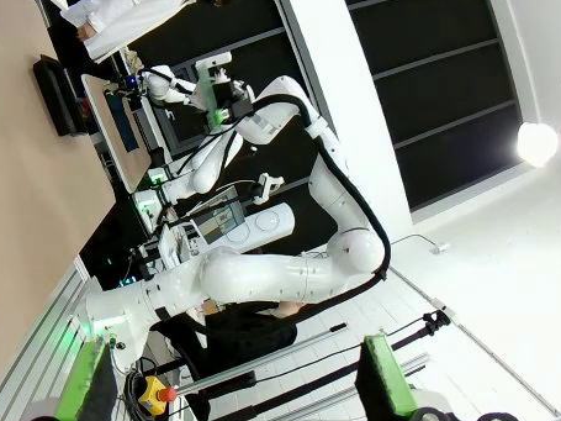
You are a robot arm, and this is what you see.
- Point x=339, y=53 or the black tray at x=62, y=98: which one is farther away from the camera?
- The farther one is point x=339, y=53.
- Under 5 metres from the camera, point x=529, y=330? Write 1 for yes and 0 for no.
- 1
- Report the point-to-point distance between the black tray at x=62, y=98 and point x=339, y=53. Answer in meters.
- Looks like 4.59 metres.
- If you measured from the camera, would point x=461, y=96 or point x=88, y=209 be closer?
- I'd say point x=88, y=209.
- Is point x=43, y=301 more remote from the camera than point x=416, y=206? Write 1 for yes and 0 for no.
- 0
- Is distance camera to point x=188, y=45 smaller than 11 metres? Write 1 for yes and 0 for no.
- 1
